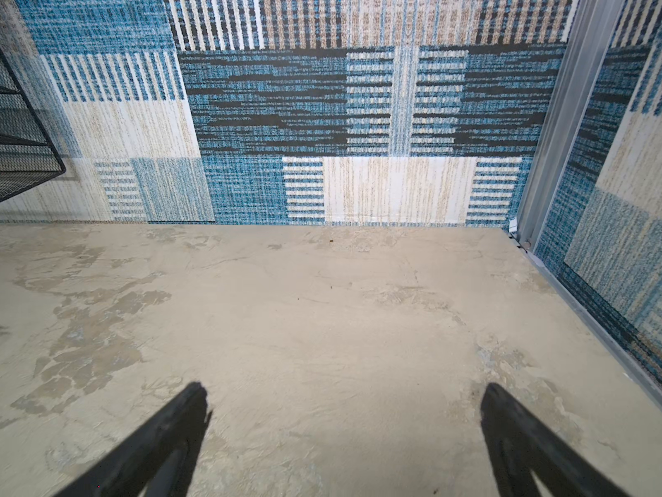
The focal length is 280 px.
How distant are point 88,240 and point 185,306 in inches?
10.90

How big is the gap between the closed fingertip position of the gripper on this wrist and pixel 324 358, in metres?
0.185

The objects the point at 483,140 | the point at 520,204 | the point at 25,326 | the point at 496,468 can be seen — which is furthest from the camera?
the point at 520,204

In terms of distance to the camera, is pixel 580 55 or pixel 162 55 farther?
pixel 162 55

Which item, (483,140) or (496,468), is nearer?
(496,468)

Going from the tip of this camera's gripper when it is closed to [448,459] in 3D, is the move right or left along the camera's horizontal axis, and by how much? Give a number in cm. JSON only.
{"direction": "right", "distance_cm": 8.0}

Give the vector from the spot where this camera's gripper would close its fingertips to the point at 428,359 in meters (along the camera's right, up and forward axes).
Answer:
(0.089, -0.050, 0.172)

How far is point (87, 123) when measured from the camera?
0.484m

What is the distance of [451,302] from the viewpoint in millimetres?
334

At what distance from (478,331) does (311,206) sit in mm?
328

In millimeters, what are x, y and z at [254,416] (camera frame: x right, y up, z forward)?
(-61, -126, 230)

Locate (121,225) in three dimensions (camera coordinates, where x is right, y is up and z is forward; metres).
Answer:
(-0.374, 0.038, 0.519)

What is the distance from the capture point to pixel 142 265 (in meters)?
0.414

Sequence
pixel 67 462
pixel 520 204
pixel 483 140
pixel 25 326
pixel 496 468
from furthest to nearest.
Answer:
pixel 520 204, pixel 483 140, pixel 25 326, pixel 67 462, pixel 496 468

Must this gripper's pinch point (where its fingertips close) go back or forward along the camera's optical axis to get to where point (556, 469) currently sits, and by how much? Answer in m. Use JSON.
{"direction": "back", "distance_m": 0.033}

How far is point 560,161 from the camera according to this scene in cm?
37.5

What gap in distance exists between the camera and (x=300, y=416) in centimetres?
22.7

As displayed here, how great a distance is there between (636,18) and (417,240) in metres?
0.331

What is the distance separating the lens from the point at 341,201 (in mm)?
494

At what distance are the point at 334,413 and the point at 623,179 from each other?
14.77 inches

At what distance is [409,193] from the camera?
1.530 feet

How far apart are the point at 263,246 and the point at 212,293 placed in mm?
111

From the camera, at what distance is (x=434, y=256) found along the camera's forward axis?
0.415 meters

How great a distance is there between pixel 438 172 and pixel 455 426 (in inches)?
13.58

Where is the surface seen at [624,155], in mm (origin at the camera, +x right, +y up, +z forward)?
(320, 94, 285)

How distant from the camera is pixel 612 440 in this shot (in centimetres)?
20.1
